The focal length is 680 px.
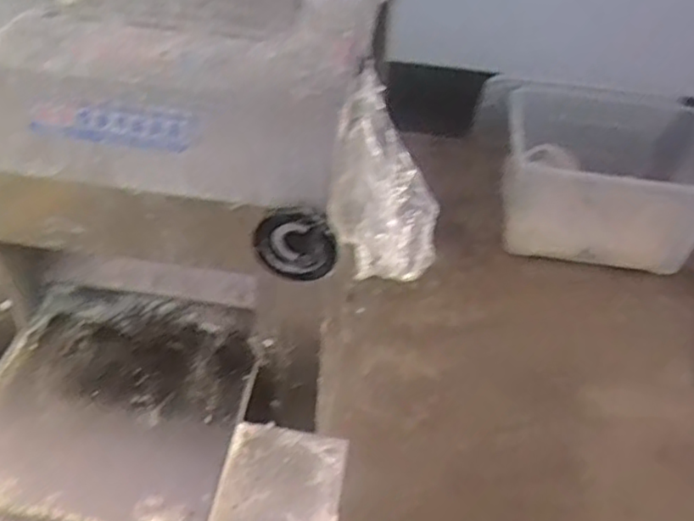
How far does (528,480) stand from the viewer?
1.703m

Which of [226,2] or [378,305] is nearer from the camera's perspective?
[226,2]

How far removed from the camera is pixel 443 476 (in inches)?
66.66

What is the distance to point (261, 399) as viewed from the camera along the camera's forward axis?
1028mm

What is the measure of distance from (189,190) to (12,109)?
0.220 metres

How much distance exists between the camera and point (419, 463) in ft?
5.569

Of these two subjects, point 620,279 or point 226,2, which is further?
point 620,279

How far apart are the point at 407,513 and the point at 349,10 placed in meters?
1.207

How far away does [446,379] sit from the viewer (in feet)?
6.359

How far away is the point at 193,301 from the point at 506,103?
162.4cm

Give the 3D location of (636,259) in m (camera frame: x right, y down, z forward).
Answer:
(1.045, -0.005, 2.437)

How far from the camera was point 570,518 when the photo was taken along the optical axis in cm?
167.3

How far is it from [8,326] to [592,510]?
1.408 m

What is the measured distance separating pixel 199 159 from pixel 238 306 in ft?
1.021

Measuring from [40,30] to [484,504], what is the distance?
1.415 m

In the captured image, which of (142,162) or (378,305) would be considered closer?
(142,162)

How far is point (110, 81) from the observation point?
778 millimetres

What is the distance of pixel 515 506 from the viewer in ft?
5.500

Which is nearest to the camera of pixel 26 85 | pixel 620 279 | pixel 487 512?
pixel 26 85

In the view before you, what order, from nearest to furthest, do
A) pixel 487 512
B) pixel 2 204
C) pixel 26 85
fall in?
pixel 26 85 < pixel 2 204 < pixel 487 512

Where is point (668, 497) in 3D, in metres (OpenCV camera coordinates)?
(0.809, 0.598, 1.702)

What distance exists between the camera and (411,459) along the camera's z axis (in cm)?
170.0

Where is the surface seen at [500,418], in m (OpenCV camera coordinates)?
(0.403, 0.414, 1.766)
